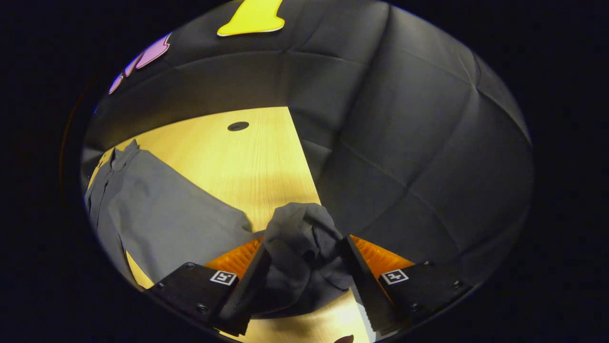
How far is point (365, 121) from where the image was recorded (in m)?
0.348

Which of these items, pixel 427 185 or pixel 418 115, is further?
pixel 427 185

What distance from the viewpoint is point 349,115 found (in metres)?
0.403

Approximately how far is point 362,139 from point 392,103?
0.443 ft

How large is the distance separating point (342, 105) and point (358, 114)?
7.0 cm

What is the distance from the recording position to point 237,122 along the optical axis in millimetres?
339

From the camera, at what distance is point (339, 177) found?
474 millimetres

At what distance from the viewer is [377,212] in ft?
1.288

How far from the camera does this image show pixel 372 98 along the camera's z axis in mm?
314

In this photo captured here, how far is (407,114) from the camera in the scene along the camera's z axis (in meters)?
0.258

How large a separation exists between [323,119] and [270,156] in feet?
0.959

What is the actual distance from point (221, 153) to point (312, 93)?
12.88 inches

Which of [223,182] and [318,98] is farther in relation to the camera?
[318,98]

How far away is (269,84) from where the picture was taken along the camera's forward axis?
1.158 feet

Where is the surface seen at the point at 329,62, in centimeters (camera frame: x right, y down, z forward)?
(6.7, -35.4, 30.7)

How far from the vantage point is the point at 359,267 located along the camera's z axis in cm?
8.4

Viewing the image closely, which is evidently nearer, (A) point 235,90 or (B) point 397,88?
(B) point 397,88

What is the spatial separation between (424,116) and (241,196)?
1.247 ft

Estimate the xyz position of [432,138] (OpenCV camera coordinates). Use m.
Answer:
(0.271, -0.090, 0.233)

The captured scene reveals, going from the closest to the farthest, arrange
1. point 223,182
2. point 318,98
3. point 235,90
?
point 223,182 < point 235,90 < point 318,98

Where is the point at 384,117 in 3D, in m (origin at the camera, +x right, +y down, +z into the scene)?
(0.188, -0.156, 0.305)

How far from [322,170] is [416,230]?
0.395 m

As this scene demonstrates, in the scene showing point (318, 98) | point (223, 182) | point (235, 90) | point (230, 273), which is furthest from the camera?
point (318, 98)
